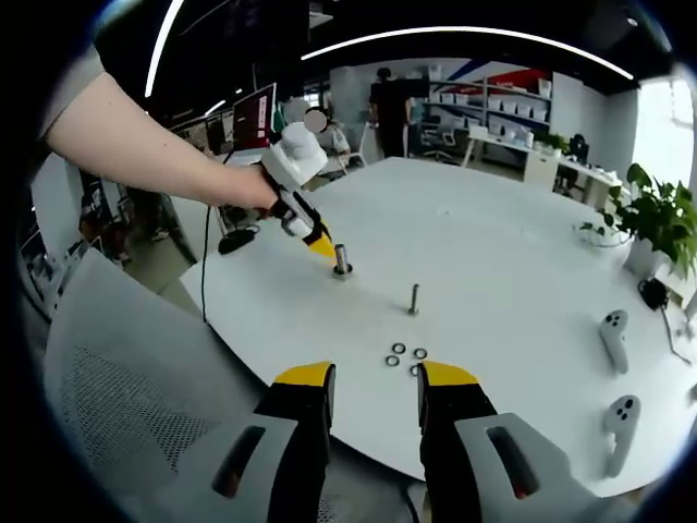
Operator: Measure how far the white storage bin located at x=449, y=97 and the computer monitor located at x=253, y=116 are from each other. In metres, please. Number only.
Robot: 5.119
